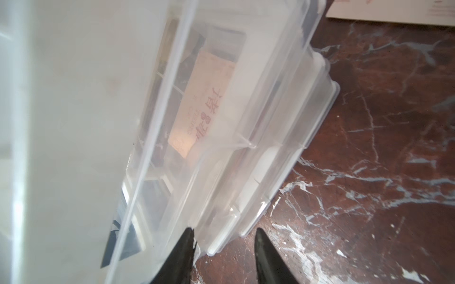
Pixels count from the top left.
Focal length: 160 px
1. gripper-frame offset to the beige card at (x=406, y=11)?
A. left 17.0 cm, down 12.4 cm and forward 12.3 cm B. left 17.0 cm, up 12.4 cm and forward 12.3 cm C. right 17.0 cm, down 12.4 cm and forward 12.3 cm D. right 17.0 cm, up 12.4 cm and forward 12.3 cm
D
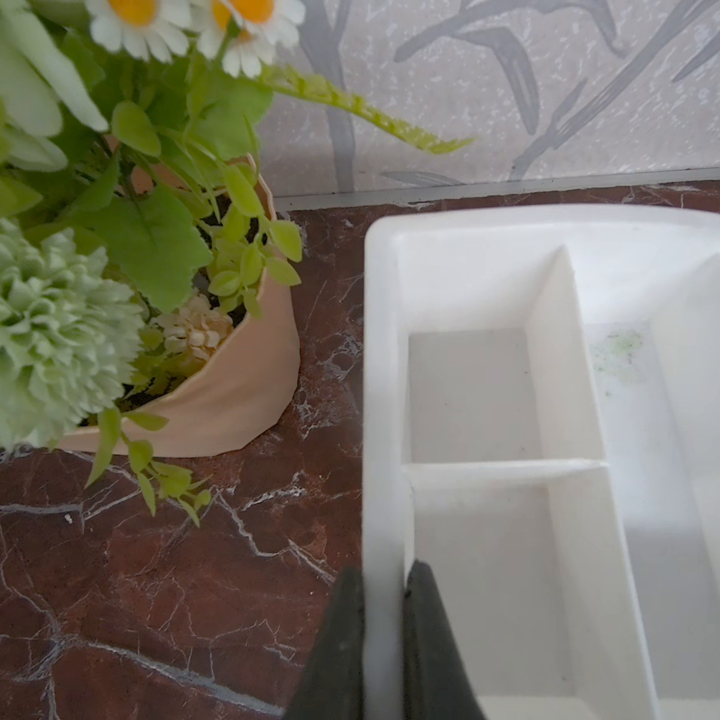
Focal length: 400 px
2. gripper-frame offset to the potted plant at (x=55, y=273)?
A. right 8.7 cm, down 5.9 cm and forward 4.1 cm B. right 8.7 cm, up 5.9 cm and forward 4.1 cm C. left 8.7 cm, down 5.9 cm and forward 4.1 cm D. left 8.7 cm, up 5.9 cm and forward 4.1 cm
D
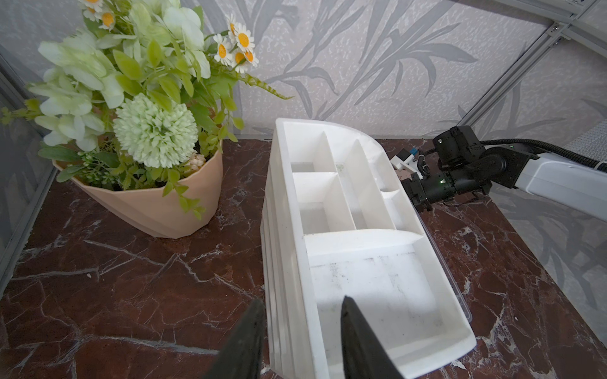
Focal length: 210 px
3. gripper-frame offset to the potted plant at (x=136, y=111)?
A. right 13.8 cm, down 6.2 cm and forward 12.2 cm B. left 13.8 cm, down 6.2 cm and forward 12.2 cm C. left 13.8 cm, up 6.2 cm and forward 12.2 cm D. right 13.8 cm, up 6.2 cm and forward 12.2 cm
C
